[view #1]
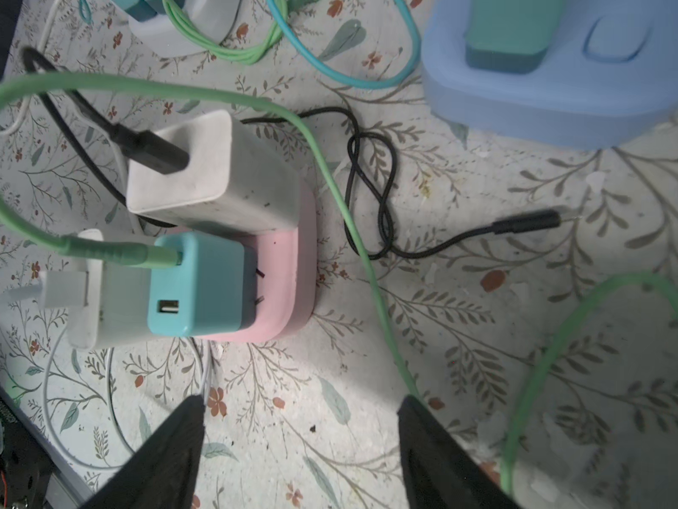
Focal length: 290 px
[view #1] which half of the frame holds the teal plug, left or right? Left
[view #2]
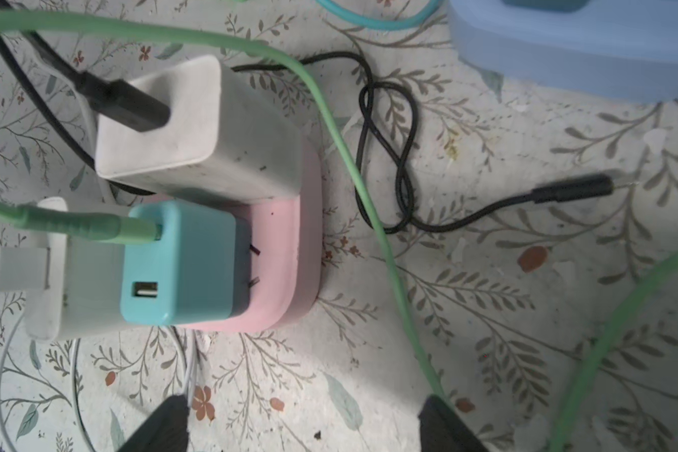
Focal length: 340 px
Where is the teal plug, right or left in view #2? Left
